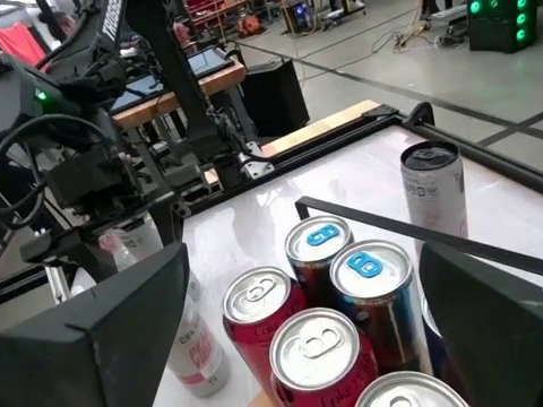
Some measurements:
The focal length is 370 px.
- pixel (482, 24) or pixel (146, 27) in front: pixel (146, 27)
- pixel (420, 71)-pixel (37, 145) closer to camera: pixel (37, 145)
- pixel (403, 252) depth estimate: 23.6 centimetres
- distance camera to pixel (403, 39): 399.8 centimetres
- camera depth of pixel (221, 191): 76.2 centimetres
